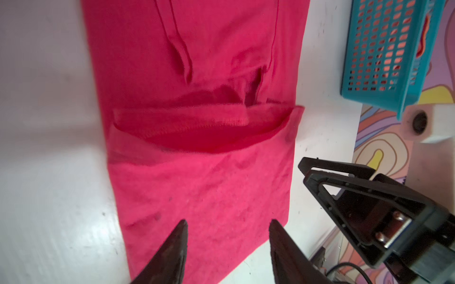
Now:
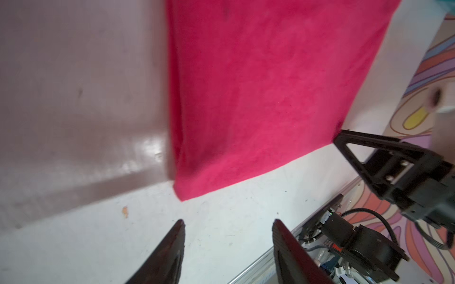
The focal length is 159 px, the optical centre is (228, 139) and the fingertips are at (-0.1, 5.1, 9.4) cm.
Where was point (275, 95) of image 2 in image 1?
[208, 232]
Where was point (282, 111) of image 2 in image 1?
[218, 238]
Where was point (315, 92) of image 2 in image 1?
[244, 213]
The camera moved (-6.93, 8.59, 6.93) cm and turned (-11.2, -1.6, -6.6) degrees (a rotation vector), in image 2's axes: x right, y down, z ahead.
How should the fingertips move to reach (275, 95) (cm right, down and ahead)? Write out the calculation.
Match in image 1: (208, 232)
Lens distortion: small, but non-square pixels can throw off triangulation
Depth by eye: about 11.4 cm
Right of the camera: about 3.4 cm
Down from the camera: about -2.9 cm
Offset = (right, down, depth) - fingertips = (3.4, -2.9, 11.4) - (-0.1, 5.1, 9.4) = (3.5, -8.0, 2.0) cm
Between the fingers? no
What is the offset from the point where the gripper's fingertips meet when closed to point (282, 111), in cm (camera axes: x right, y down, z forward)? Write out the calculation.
Match in image 1: (218, 238)
Lens distortion: small, but non-square pixels can throw off triangulation
Depth by eye: about 12.5 cm
Right of the camera: about 4.2 cm
Down from the camera: about -2.0 cm
Offset = (right, down, depth) - fingertips = (4.2, -2.0, 12.5) - (-0.1, 5.1, 9.4) = (4.3, -7.1, 3.1) cm
Between the fingers? no
